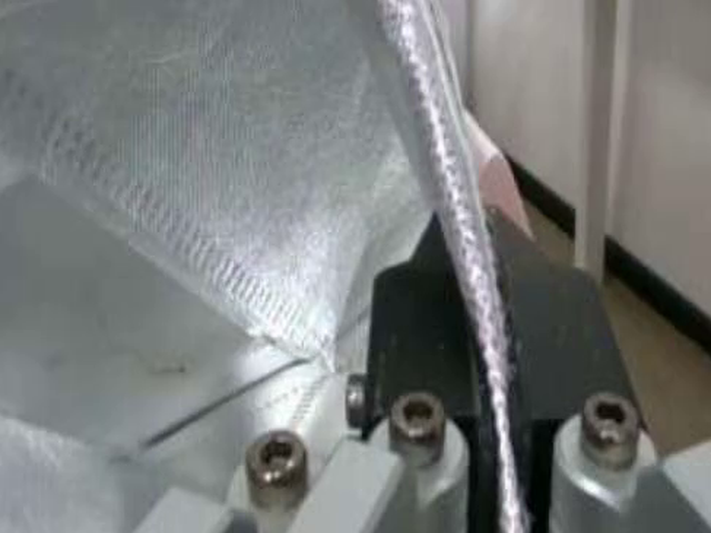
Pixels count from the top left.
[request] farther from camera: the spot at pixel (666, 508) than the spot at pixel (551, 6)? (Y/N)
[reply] N
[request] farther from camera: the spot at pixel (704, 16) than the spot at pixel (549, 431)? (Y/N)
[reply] Y
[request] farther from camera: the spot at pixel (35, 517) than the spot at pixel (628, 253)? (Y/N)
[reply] N
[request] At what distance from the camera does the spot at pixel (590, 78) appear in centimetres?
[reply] In camera coordinates, the spot at pixel (590, 78) has a depth of 112.1 centimetres.
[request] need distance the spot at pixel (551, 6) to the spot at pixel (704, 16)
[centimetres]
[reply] A string stretched from the spot at pixel (551, 6) to the spot at pixel (704, 16) would measure 34.6 centimetres.
